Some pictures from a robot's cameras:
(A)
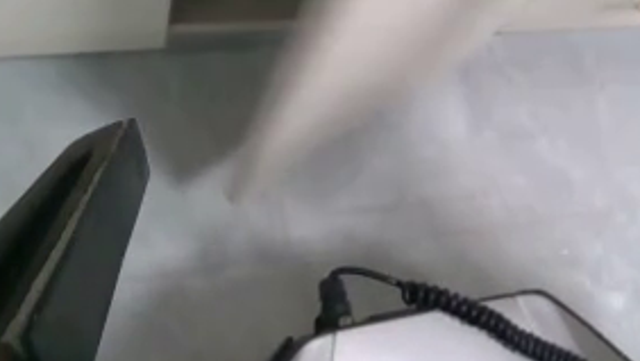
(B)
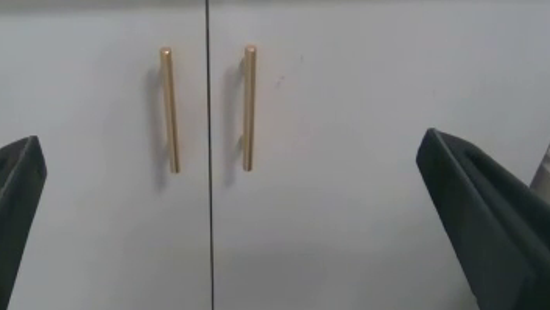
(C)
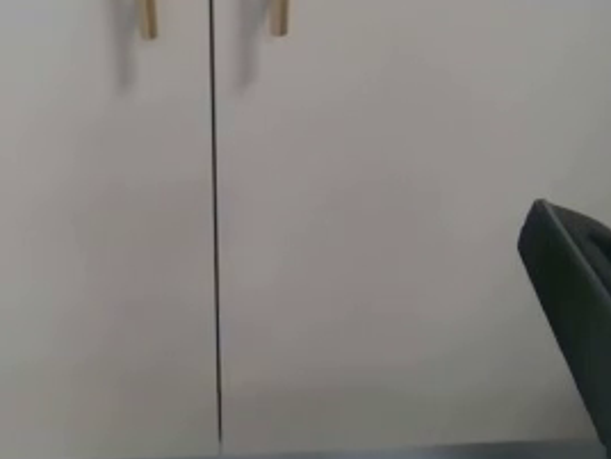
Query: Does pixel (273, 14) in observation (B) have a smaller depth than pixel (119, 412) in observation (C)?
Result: Yes.
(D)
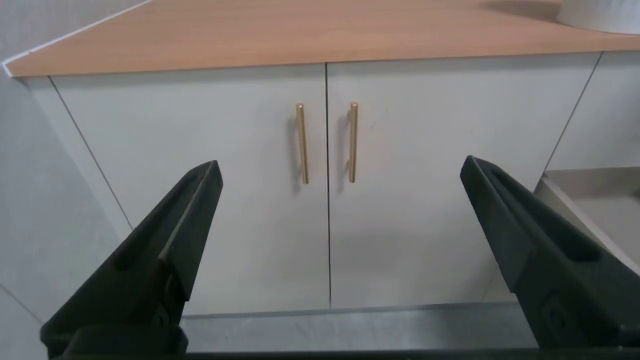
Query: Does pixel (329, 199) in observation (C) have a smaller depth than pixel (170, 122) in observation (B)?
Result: No.
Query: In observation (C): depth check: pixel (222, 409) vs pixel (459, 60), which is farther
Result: Pixel (222, 409).
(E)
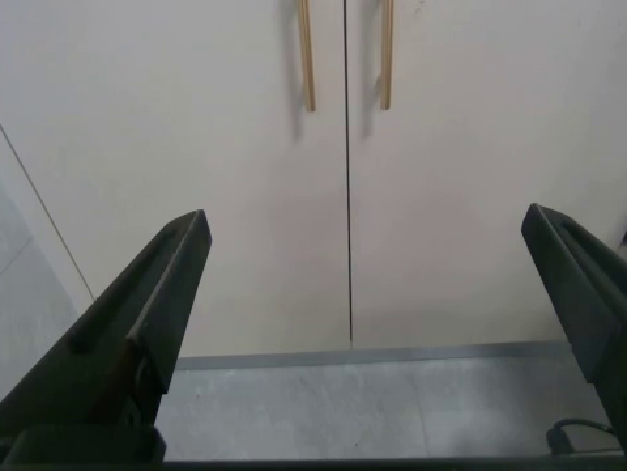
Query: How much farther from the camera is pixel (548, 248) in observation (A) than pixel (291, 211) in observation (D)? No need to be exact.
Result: 13 inches.
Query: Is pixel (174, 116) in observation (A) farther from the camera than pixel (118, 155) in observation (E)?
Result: Yes.
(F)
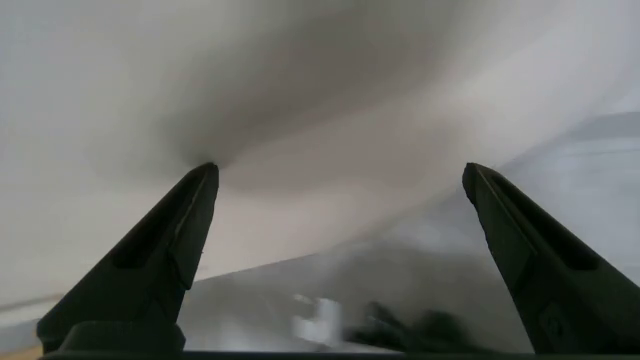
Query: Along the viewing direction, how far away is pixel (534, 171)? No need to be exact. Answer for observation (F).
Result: Around 24 inches.
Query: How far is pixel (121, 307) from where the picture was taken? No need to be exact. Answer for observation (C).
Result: Around 24 inches.
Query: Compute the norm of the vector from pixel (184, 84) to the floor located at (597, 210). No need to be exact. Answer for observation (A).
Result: Around 23 inches.
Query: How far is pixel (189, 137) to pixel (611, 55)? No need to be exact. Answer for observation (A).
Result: Around 25 inches.
